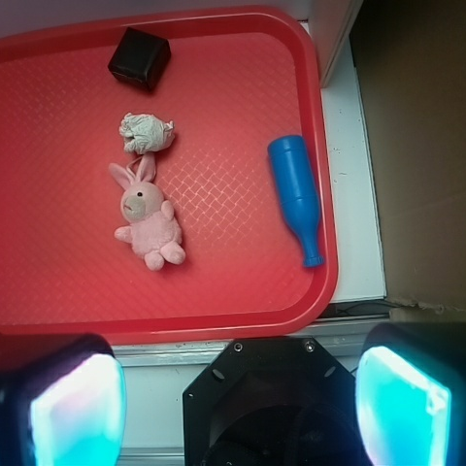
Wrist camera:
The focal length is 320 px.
If the two vertical halves of the frame changed places, would the black block located at (140, 59) be found to the right of the centre line? Format: JSON
=> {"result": "yes"}
To keep the pink plush bunny in the shot while discarding one half, left or right, which half goes? Format: JSON
=> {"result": "right"}
If the photo were cut vertically halfway between the pink plush bunny and the blue bottle located at (296, 195), would the pink plush bunny be on the right or left piece? Format: JSON
=> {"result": "left"}
To slide the white paper located at (146, 131) away from the centre of the photo, which side of it should I push, right or left? Format: JSON
=> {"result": "right"}
Would lifting the red tray located at (316, 282) straight up in the picture leave it on the right side of the image? Format: JSON
=> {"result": "yes"}
Sweeping your gaze from the left side of the picture, which of the blue bottle located at (296, 195) or the black block located at (140, 59) would you notice later? Format: JSON
=> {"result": "the blue bottle"}
